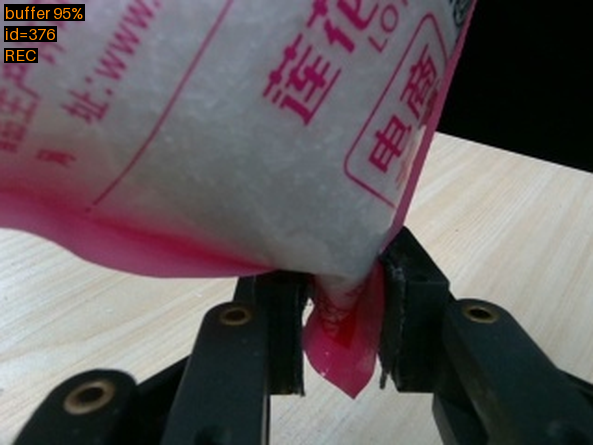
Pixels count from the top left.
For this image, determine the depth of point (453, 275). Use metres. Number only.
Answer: 0.200
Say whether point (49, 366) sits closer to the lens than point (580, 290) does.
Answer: Yes.
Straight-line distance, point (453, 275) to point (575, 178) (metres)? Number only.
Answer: 0.160
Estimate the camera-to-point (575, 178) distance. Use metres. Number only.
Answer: 0.285
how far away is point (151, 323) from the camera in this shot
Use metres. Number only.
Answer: 0.175
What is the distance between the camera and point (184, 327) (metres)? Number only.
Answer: 0.173
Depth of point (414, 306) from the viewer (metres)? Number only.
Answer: 0.074
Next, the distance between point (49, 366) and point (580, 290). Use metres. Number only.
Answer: 0.238
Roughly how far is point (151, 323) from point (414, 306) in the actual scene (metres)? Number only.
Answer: 0.135
